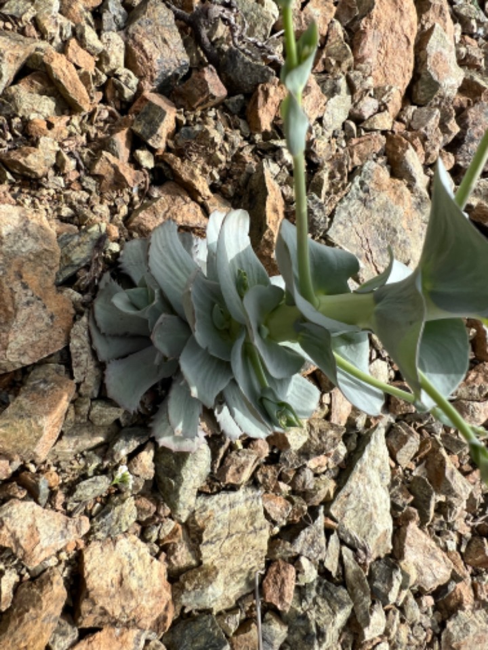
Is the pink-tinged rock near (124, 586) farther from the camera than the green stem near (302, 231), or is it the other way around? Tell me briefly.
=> I'd go with the pink-tinged rock.
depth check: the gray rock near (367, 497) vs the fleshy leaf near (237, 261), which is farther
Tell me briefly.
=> The gray rock, by depth.
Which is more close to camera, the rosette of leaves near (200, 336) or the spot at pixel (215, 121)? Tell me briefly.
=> the rosette of leaves near (200, 336)
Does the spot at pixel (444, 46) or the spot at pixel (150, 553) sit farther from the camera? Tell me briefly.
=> The spot at pixel (444, 46) lies farther out.
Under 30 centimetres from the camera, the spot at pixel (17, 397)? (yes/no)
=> No.
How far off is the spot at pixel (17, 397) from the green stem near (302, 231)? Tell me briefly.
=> I'd say 20.0 centimetres.
